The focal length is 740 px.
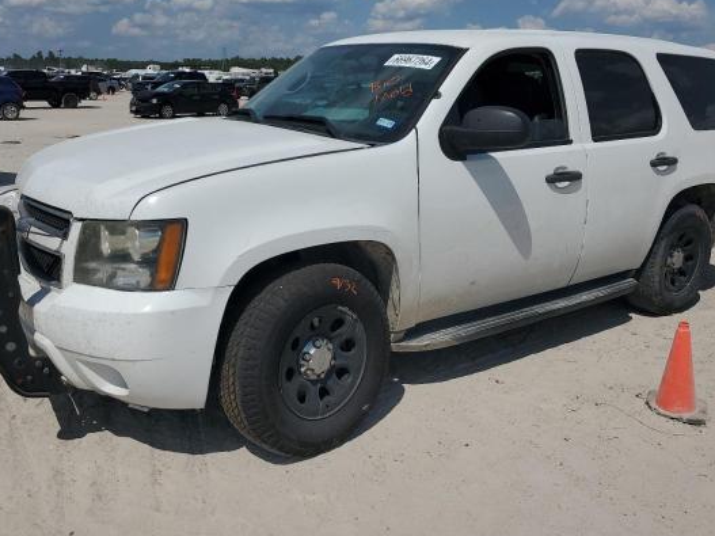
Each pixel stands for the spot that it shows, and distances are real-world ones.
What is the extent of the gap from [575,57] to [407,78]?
1229mm

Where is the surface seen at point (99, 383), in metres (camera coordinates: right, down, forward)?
(-1.06, 0.47, 3.05)

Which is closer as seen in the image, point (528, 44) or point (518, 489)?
point (518, 489)

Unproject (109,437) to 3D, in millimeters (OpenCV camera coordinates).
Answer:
(-1213, 828, 3638)

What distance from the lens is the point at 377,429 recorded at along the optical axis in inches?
148

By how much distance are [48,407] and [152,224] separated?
159 cm

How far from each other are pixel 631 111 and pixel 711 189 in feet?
4.00

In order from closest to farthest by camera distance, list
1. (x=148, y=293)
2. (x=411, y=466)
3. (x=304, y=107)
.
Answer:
(x=148, y=293) → (x=411, y=466) → (x=304, y=107)

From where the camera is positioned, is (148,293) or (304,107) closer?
(148,293)

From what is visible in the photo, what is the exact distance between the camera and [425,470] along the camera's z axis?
134 inches

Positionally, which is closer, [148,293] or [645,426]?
[148,293]

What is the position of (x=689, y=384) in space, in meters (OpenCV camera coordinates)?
(1.79, 0.63, 3.95)

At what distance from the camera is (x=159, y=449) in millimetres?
3552

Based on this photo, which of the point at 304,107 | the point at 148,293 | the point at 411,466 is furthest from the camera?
the point at 304,107

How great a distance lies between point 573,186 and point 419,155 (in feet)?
3.85

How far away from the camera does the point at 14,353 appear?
10.3 ft

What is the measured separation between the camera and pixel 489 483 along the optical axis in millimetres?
3307

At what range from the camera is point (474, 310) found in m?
4.18

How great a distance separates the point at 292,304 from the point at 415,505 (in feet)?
3.28

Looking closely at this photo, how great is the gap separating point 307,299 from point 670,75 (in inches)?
134

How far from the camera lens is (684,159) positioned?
197 inches

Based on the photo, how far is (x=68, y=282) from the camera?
3.03 metres

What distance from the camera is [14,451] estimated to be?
3.48 meters
